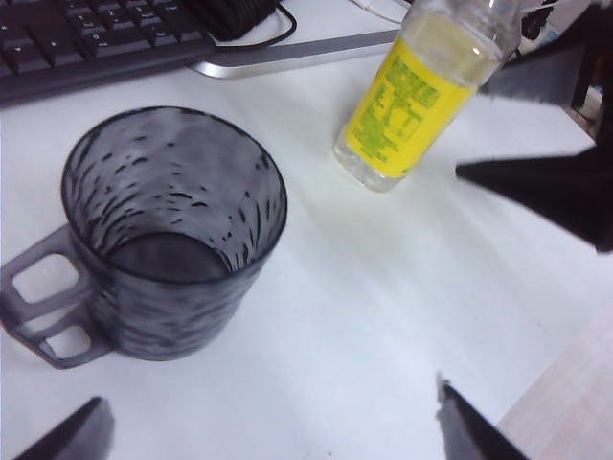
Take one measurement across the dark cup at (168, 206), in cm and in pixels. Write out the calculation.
Real size ≈ 12.6 cm
Edges: (73, 366), (220, 119)
Size in pixels = √((220 − 73)² + (366 − 119)²) = 287 px
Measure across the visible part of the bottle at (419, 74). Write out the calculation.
Real size ≈ 5.3 cm
Edges: (391, 49), (459, 109)
Size in pixels = √((459 − 391)² + (109 − 49)²) = 91 px
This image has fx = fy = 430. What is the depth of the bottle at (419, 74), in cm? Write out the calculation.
Distance = focal length × real size / size in pixels = 430 × 5.3 / 91 = 25.0 cm
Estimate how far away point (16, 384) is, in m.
0.189
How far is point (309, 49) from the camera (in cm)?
37.5
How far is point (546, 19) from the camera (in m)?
0.630
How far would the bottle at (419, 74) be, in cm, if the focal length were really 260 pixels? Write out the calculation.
Distance = focal length × real size / size in pixels = 260 × 5.3 / 91 = 15.1 cm
